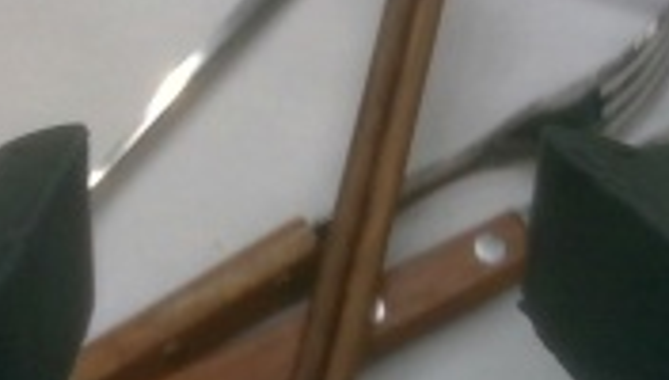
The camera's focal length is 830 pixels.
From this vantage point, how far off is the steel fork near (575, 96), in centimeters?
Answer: I'd say 18.7 centimeters.
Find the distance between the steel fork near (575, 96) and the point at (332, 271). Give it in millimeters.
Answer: Straight line: 67 millimeters.
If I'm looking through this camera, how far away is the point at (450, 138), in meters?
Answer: I'd estimate 0.197 meters.
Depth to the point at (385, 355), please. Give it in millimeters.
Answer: 175 millimeters or so.
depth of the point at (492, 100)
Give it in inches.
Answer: The camera is 7.9 inches from the point at (492, 100).
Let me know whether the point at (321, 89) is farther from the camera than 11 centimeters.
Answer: yep
